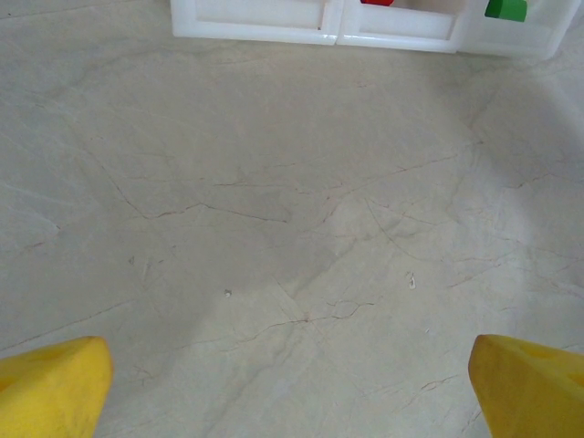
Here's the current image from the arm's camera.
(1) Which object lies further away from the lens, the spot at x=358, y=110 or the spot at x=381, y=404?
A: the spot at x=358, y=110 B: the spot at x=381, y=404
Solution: A
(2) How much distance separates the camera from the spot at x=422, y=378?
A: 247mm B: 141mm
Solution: A
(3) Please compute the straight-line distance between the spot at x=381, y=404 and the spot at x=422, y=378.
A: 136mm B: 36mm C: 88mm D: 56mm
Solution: B
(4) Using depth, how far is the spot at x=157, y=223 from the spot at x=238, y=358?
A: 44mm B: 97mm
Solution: B
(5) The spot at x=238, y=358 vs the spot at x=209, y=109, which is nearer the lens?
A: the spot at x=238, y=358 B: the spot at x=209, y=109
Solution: A
